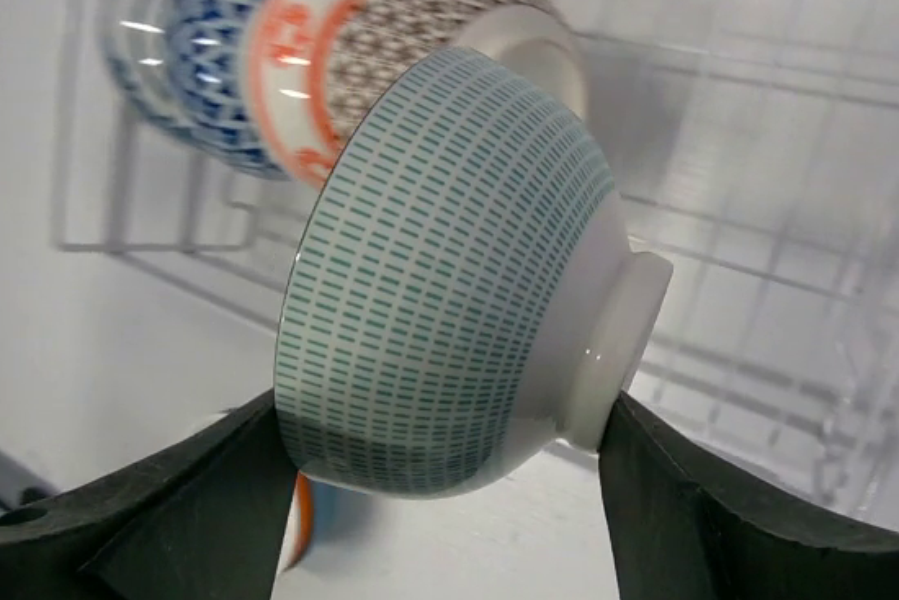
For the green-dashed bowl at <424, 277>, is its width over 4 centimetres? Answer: yes
